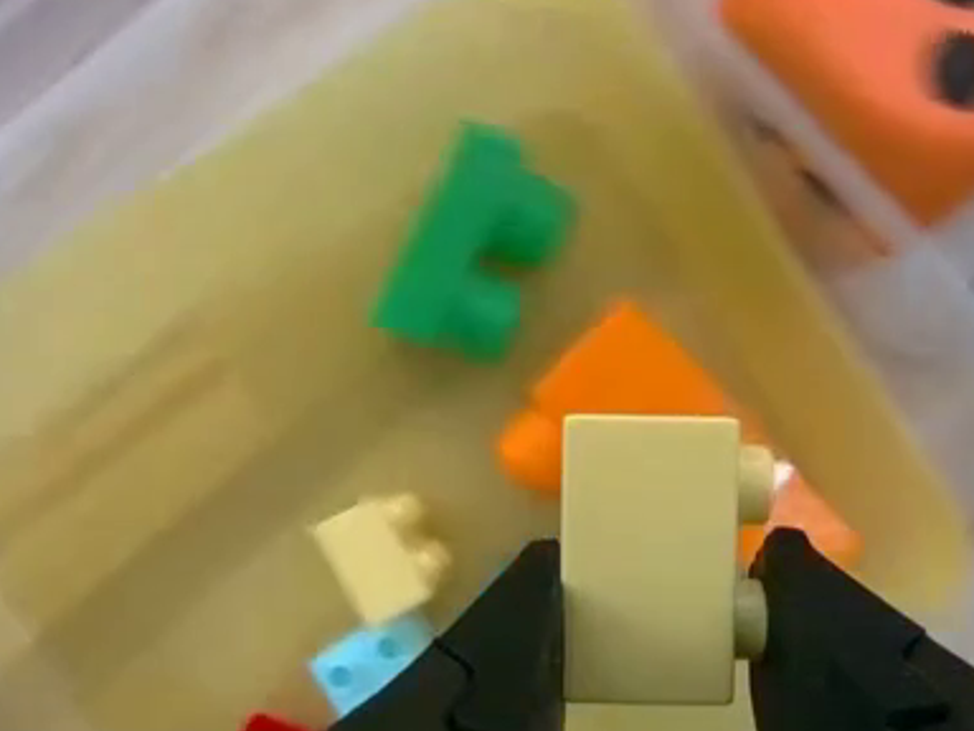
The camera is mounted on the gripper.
Say how far the orange block at (625, 371) is from the green block at (495, 217). The distance of the orange block at (625, 371) from the green block at (495, 217) is about 5.5 centimeters.
Can you tell me which is farther away, the translucent yellow tray at (39, 574) or the pale yellow plastic block at (665, 480)? Of the translucent yellow tray at (39, 574) and the pale yellow plastic block at (665, 480), the one with the larger depth is the translucent yellow tray.
Width across the pale yellow plastic block at (665, 480), please. The span of the pale yellow plastic block at (665, 480) from edge to edge is 1.9 centimeters.
What's the overall length of the pale yellow plastic block at (665, 480)? At full length, the pale yellow plastic block at (665, 480) measures close to 3.1 centimeters.
